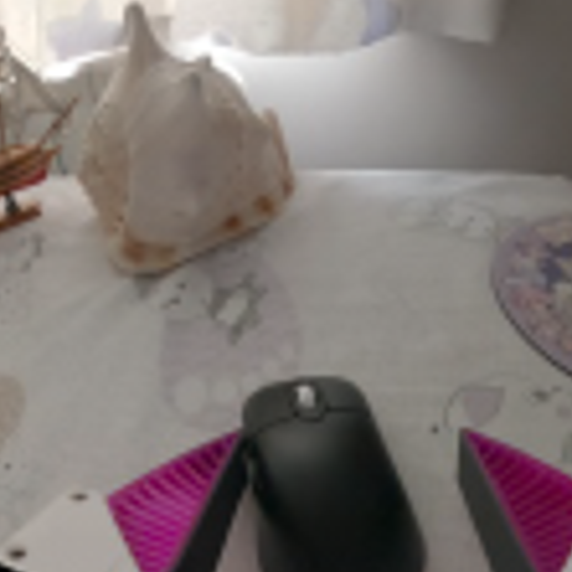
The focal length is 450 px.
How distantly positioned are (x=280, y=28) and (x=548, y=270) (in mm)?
422

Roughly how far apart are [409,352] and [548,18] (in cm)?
59.4

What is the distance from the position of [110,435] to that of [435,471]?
0.167 metres

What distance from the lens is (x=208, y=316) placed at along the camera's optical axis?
29.1cm

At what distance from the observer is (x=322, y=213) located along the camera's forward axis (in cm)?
38.9

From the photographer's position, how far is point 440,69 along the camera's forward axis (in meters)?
0.596

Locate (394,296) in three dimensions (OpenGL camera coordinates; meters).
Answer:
(0.073, -0.007, -0.299)

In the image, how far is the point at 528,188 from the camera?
415 mm

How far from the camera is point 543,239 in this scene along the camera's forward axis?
339 millimetres

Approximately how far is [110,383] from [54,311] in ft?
0.300

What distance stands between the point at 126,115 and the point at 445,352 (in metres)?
0.277

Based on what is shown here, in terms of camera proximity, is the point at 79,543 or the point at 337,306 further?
the point at 337,306

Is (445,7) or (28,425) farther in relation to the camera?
(445,7)

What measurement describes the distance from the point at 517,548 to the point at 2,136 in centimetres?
48.1

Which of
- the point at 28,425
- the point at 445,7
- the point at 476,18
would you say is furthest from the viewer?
the point at 445,7

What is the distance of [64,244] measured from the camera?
36.8cm

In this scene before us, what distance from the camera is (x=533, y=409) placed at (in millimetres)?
216

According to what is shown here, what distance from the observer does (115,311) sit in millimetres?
297

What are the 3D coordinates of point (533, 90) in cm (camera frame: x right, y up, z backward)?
(37.9, 30.9, -58.2)

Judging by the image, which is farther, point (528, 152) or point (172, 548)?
point (528, 152)

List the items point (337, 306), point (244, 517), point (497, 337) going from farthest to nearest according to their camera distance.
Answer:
point (337, 306) → point (497, 337) → point (244, 517)

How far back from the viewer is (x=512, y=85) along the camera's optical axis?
23.03 inches

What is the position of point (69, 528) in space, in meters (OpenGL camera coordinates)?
(-0.055, -0.058, -0.087)
